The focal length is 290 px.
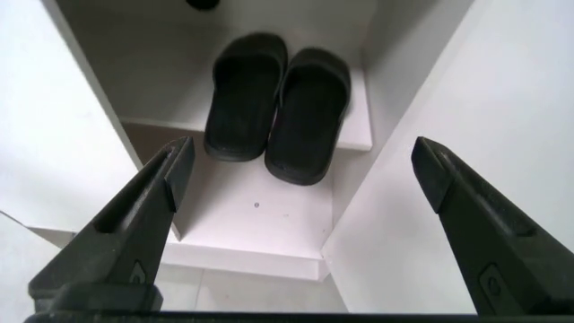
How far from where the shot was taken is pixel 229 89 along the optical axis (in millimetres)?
339

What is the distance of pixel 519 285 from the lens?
6.9 cm

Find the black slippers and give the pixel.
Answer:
[275, 106]

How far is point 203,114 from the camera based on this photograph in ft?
1.07

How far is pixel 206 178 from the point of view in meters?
0.51
